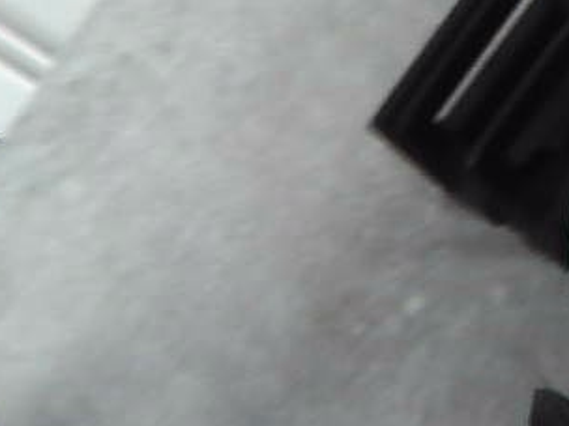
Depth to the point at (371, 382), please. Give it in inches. 17.1
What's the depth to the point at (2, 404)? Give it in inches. 24.5
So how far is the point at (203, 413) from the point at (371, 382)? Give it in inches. 4.6
